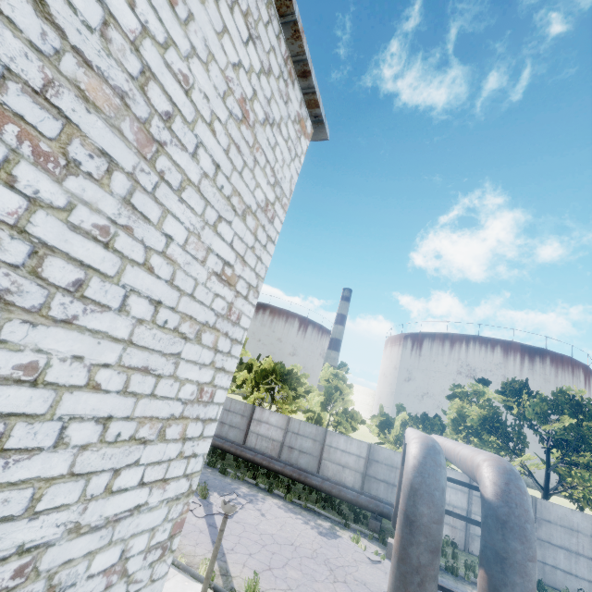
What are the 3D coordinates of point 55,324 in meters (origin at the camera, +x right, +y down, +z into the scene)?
(-2.00, 0.24, 2.47)

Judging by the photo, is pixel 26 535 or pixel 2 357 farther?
pixel 26 535

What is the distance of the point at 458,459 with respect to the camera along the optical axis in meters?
6.14

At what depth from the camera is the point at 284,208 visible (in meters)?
5.93

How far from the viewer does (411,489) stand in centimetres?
415

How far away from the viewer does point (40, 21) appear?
2117mm

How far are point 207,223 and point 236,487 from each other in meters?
16.4

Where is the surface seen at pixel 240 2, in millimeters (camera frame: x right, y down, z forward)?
(-740, -3947, 3979)

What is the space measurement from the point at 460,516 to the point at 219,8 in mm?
8069

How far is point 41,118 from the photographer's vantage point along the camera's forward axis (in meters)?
2.20

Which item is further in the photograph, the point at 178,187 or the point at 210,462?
the point at 210,462

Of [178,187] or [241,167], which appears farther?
[241,167]

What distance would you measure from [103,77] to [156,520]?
16.3ft

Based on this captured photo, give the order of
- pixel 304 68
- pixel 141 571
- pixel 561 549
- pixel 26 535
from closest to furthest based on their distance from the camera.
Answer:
pixel 26 535
pixel 141 571
pixel 304 68
pixel 561 549

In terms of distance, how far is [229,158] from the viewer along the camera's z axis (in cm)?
420

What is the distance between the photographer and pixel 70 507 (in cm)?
279

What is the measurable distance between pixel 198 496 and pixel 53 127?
1532 cm

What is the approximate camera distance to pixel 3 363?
7.18 feet

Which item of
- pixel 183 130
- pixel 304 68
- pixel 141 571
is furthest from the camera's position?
pixel 304 68

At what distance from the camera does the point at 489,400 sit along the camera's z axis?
25047 millimetres

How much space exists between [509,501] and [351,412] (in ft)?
67.2

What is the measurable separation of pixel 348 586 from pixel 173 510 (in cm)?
946

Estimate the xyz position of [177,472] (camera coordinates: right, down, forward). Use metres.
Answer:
(-1.64, 2.43, 4.08)
